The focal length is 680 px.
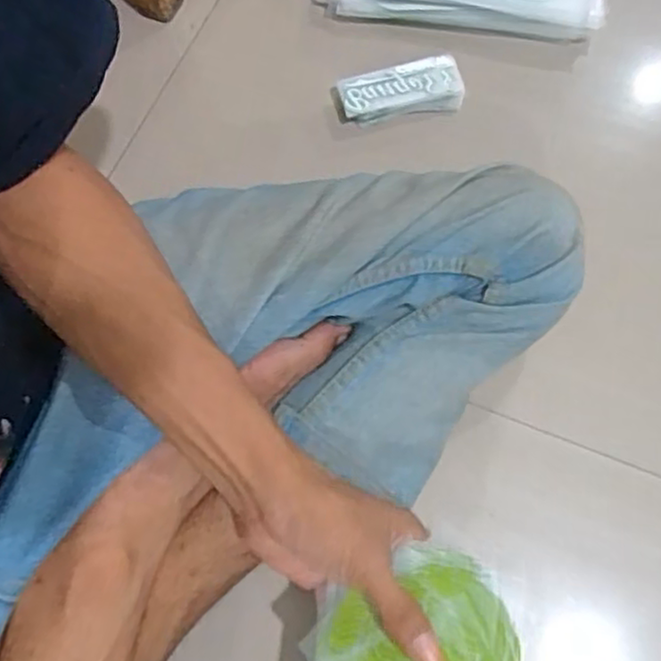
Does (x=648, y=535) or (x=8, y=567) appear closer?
(x=8, y=567)

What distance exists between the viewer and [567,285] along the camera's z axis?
1.473ft

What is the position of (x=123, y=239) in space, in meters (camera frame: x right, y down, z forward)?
(-0.114, -0.053, 0.383)

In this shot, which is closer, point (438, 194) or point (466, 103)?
point (438, 194)

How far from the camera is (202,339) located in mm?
399

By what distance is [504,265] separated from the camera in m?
0.429

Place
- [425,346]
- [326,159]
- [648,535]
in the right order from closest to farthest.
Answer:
[425,346]
[648,535]
[326,159]

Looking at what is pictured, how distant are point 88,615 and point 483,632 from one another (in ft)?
0.689

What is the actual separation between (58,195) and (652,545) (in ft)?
1.486

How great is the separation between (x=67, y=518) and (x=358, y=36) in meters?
0.462

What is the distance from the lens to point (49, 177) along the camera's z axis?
14.43 inches

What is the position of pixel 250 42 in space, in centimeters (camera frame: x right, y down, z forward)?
(-7.7, -27.5, 61.7)

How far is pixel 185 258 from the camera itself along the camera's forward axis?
437mm

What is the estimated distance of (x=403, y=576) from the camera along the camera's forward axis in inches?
16.07

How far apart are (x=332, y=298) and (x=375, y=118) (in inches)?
8.64

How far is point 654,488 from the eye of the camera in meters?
0.502

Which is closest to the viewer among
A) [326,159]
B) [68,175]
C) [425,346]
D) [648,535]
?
[68,175]

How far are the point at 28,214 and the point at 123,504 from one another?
168 mm

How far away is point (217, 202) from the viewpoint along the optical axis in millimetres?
461

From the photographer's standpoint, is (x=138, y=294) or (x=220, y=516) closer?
(x=138, y=294)

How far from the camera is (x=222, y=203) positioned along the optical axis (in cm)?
45.9

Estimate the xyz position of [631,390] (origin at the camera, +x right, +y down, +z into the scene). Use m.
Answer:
(0.232, 0.043, 0.528)

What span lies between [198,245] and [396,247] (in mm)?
126
